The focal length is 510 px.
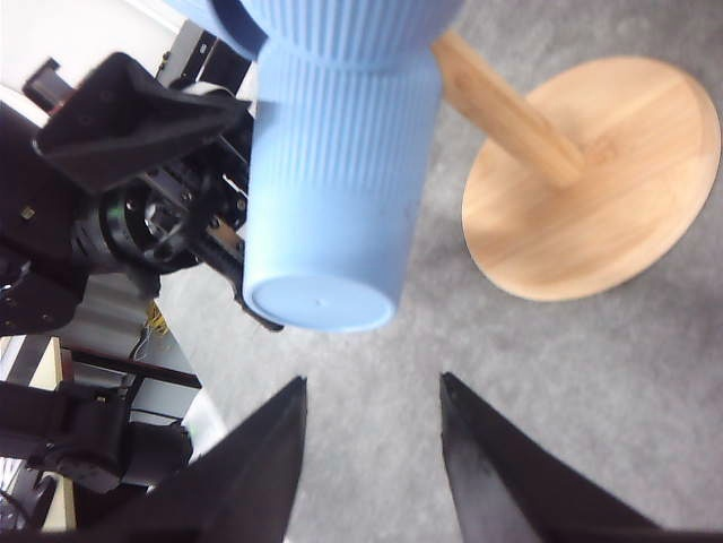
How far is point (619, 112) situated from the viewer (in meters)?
0.280

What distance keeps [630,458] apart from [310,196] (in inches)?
7.13

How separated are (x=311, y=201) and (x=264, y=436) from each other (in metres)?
0.110

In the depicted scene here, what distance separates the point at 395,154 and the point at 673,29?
213mm

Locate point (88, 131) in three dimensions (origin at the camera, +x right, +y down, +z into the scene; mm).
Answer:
(-111, -54, 202)

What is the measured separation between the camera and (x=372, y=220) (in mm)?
191

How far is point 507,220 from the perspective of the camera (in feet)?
1.028

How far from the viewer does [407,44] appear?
170 mm

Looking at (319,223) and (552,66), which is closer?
(319,223)

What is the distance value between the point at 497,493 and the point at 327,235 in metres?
0.123

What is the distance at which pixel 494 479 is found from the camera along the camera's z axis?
0.083m

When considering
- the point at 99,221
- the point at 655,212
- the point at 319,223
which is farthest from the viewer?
the point at 99,221

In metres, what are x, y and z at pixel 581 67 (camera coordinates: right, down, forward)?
(0.127, -0.123, 0.311)

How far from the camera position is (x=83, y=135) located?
20.1cm

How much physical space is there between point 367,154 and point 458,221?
191mm

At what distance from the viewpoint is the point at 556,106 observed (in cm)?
31.4

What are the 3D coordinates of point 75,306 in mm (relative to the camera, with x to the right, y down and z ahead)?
(-177, 22, 307)

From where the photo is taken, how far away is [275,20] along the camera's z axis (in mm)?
162

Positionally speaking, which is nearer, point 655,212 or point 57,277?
point 655,212

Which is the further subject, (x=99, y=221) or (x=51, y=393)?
(x=51, y=393)

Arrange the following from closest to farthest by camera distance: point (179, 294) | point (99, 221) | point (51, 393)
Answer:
point (99, 221)
point (51, 393)
point (179, 294)

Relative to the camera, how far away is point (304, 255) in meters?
0.189

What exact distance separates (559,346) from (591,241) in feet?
0.189
